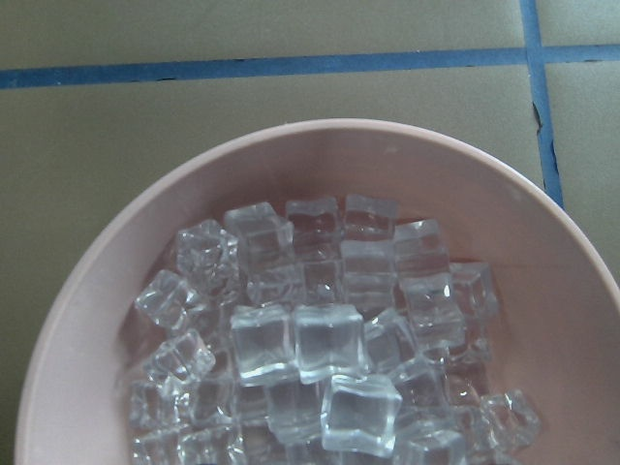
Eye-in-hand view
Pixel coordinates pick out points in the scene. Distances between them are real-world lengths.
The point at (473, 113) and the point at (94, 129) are 20.9 centimetres apart.
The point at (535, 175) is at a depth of 25.9 centimetres.
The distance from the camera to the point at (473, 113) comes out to 25.8 centimetres.
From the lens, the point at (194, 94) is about 24.2 centimetres away.
